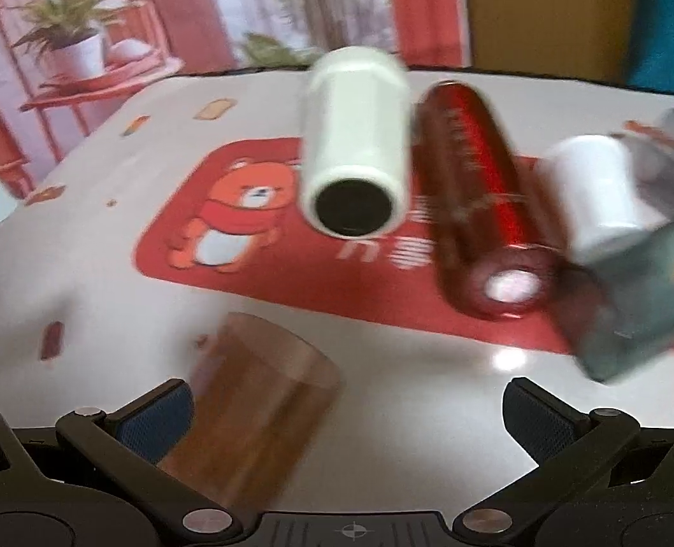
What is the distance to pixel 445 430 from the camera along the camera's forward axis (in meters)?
0.23

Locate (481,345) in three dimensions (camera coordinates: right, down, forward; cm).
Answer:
(8.1, 4.1, 25.8)

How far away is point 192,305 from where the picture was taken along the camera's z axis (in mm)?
325

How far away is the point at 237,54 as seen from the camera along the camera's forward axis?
777 millimetres

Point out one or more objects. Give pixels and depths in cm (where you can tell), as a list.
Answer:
- clear grey bottle [658,283]
- amber transparent cup [262,391]
- white cap [601,195]: 24.4 cm

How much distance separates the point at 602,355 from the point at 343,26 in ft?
2.19

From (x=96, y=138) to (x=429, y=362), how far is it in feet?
1.75

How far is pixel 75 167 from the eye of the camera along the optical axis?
1.706ft

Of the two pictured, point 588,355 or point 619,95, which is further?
point 619,95

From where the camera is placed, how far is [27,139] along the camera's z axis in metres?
1.02

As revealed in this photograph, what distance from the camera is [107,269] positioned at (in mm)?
371

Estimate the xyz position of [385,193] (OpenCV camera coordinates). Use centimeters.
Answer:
(2.9, -4.9, 29.0)

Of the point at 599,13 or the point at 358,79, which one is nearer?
the point at 358,79

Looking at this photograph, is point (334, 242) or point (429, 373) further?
point (334, 242)

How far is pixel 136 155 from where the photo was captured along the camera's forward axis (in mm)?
492

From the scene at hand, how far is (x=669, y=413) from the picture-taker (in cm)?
20.1

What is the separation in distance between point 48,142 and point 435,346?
116.0 centimetres

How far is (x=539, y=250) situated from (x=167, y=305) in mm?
250
